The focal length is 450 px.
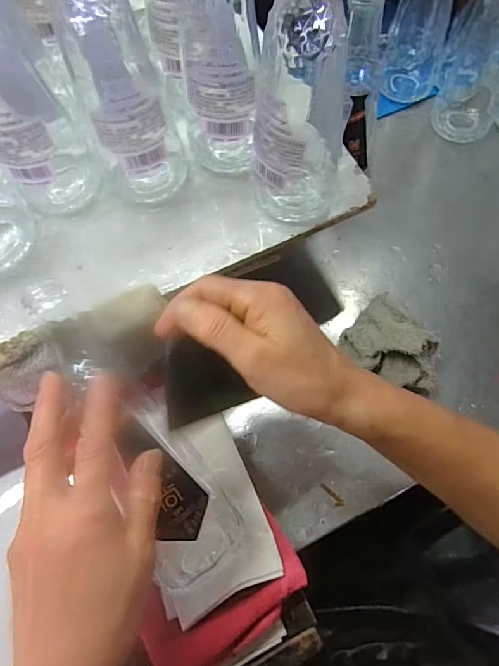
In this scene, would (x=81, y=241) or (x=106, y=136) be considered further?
(x=81, y=241)

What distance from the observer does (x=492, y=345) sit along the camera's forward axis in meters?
0.430

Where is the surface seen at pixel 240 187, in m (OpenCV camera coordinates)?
(-0.008, -0.119, 0.364)

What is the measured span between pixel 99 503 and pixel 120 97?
0.234 metres

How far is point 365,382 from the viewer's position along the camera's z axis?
25.6 cm

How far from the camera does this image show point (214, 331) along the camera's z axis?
0.837 feet

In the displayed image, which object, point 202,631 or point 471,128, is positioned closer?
point 202,631

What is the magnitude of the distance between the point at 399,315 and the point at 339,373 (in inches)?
7.18

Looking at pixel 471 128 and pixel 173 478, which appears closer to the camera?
pixel 173 478

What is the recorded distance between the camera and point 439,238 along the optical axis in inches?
18.48

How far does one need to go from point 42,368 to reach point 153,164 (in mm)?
159

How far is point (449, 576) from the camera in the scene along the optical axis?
442 mm

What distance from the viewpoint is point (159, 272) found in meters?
0.340

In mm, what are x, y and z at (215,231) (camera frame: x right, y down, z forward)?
(-27, -81, 356)

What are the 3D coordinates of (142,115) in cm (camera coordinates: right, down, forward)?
(-6.9, -14.1, 28.5)

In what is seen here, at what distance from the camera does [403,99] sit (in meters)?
0.527

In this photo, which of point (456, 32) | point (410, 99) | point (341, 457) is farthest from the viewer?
point (410, 99)

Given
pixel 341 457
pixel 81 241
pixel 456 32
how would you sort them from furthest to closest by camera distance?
pixel 456 32
pixel 341 457
pixel 81 241

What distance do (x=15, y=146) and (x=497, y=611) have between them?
21.53 inches

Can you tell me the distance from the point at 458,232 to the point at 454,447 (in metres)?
0.290

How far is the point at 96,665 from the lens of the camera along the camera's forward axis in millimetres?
228

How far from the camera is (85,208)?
0.366 meters

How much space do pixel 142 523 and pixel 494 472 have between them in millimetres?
200
